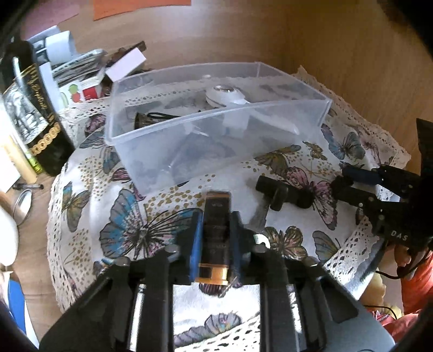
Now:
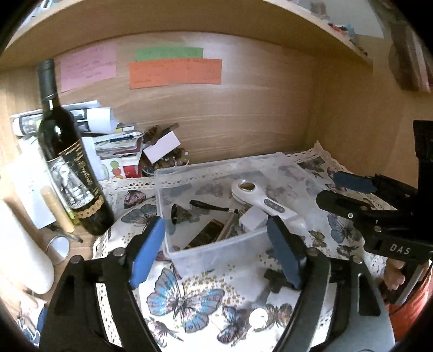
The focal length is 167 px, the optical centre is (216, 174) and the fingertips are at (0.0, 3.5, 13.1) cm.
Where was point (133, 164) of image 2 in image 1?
[94, 85]
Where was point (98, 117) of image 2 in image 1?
[56, 41]
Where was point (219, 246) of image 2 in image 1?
[182, 122]
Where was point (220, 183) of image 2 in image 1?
[193, 97]
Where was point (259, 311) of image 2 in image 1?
[257, 237]
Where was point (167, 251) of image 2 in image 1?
[111, 136]
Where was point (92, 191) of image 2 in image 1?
[47, 117]
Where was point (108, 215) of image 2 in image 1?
[68, 150]
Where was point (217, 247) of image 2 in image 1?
[179, 123]
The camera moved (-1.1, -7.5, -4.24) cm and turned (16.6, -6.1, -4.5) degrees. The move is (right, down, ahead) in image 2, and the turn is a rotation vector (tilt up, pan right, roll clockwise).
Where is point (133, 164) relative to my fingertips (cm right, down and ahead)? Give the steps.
Match in image 1: (94, 85)
Lens distortion: too large to triangulate
Estimated depth ≈ 27.4 cm
Right of the camera ≈ -14.9 cm
Down from the camera ≈ -1.8 cm
From the fingertips = (right, down, depth) - fingertips = (-14.9, -1.8, 27.4) - (0.0, 3.5, 13.1) = (-14.9, -5.3, 14.3) cm
Would the fingertips close on that exact spot? no
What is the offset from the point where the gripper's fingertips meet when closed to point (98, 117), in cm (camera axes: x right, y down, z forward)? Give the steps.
Match in image 1: (56, 41)
Lens distortion: too large to triangulate
Estimated depth ≈ 19.5 cm
Right of the camera ≈ -18.0 cm
Down from the camera ≈ -8.8 cm
From the fingertips = (right, down, depth) - fingertips = (-18.0, -8.8, 19.5) - (0.0, 3.5, 13.1) = (-18.0, -12.3, 6.4) cm
Would the fingertips close on that exact spot? no
